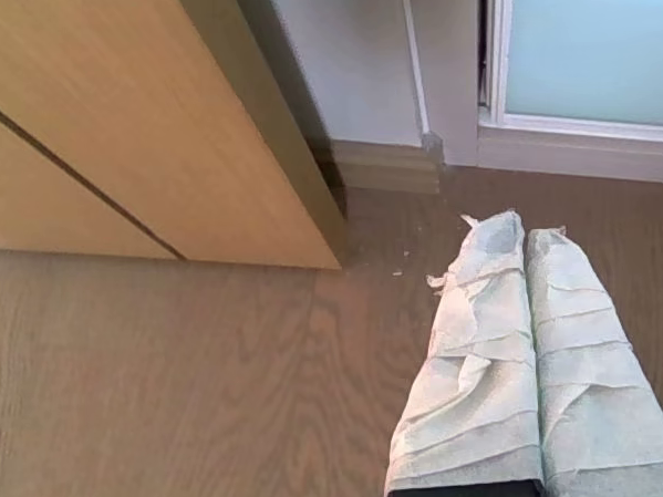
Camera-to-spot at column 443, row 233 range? 69.2 centimetres
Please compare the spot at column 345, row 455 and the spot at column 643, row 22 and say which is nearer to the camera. the spot at column 643, row 22
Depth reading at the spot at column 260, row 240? 62.9 centimetres
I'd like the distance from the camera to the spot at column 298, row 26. 51.1 centimetres
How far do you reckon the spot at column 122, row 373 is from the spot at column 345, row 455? 22.5 centimetres
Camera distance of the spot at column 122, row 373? 70.7 centimetres
